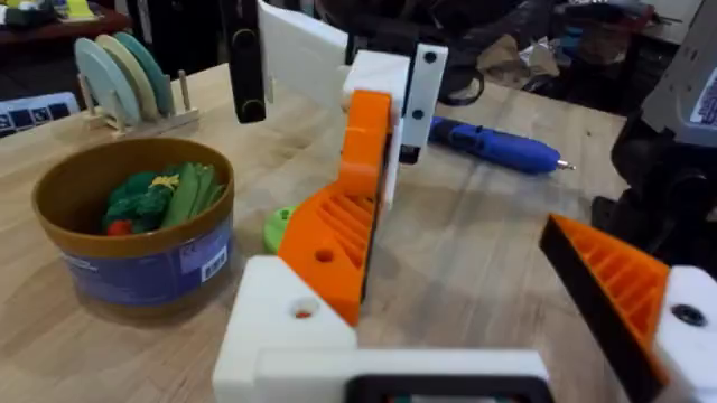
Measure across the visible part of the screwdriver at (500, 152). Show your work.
Actual size ≈ 4.4 cm
Opposite edges: (497, 163), (507, 134)
Size in the image = √((507 - 497)² + (163 - 134)²) = 31 px
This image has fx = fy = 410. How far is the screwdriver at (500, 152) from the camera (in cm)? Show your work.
Distance from the camera = focal length × actual size / size in the image = 410 × 4.4 / 31 = 58.2 cm
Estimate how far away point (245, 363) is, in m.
0.089
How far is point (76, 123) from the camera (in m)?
0.564
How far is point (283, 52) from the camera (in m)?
0.316
